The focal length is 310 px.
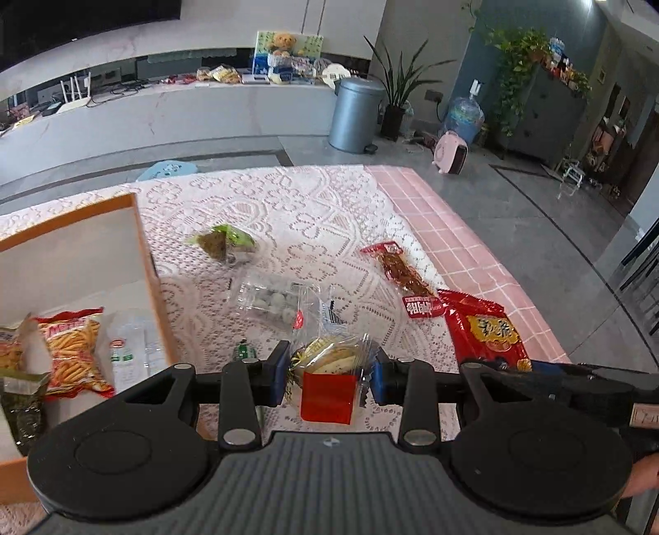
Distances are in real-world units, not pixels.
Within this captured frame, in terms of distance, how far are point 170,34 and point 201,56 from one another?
263 millimetres

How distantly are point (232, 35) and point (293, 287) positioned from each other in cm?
170.5

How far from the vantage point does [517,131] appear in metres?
2.076

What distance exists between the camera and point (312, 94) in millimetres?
1474

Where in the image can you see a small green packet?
[245,352]

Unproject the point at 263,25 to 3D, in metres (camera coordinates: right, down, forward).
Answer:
(-0.378, -1.401, 1.270)

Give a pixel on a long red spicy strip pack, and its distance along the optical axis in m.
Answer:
(406, 275), 0.387 m

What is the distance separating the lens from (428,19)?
1.479 m

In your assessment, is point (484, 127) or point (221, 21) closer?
point (221, 21)

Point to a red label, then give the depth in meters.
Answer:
(329, 399), 0.123 meters

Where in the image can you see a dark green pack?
[24, 408]

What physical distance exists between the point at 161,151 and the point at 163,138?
9.0cm

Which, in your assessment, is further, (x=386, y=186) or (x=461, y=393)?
(x=386, y=186)

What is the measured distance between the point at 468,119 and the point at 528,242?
1141mm

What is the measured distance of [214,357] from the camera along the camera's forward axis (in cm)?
27.2

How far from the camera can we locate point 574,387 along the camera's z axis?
0.390ft

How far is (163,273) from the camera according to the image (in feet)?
1.068

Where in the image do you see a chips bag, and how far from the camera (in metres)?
[76,349], 0.189 metres

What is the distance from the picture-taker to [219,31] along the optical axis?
3.963ft

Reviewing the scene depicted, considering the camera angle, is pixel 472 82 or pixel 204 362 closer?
pixel 204 362

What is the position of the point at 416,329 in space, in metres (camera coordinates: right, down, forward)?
(0.097, 0.062, 0.337)

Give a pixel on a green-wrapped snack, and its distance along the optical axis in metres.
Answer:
(225, 243), 0.336 metres

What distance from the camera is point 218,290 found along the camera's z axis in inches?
12.80
